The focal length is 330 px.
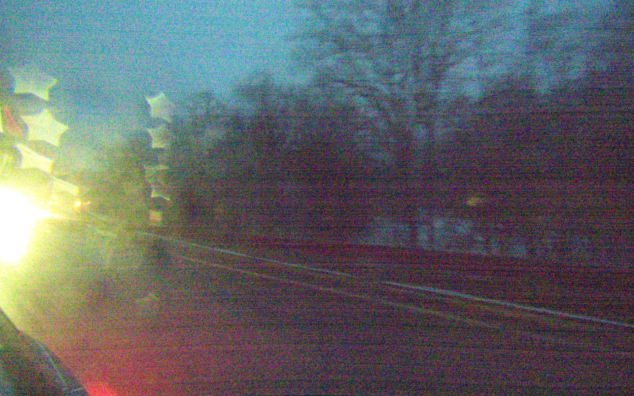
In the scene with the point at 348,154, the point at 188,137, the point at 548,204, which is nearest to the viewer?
the point at 548,204

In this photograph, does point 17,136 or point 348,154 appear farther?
point 17,136

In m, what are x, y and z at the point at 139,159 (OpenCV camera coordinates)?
(-36.85, -7.78, 70.36)

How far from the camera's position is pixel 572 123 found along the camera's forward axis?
1135 inches

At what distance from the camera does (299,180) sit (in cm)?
3568

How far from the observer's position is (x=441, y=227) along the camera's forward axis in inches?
993

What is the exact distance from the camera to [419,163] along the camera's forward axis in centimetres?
3096

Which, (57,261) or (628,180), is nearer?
(57,261)

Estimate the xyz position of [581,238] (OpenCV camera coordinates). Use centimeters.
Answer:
(1333, 198, 1633)

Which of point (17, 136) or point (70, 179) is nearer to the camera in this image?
point (70, 179)

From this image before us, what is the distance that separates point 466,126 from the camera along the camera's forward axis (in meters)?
30.3

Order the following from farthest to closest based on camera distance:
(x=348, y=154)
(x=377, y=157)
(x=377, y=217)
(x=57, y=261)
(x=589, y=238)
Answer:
(x=377, y=157), (x=348, y=154), (x=377, y=217), (x=589, y=238), (x=57, y=261)

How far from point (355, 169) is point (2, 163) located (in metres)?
72.6

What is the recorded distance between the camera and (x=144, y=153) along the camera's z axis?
242ft

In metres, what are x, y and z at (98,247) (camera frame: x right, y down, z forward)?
(-7.56, 1.72, 11.64)

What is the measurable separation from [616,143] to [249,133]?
36.1 m

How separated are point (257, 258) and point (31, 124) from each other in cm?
7615

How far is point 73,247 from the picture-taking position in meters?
12.0

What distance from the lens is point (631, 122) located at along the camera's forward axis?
29.8 m

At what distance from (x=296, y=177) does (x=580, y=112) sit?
98.3ft

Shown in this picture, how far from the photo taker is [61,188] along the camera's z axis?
5769cm

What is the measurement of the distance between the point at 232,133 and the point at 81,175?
2448 centimetres

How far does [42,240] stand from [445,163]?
91.9 ft
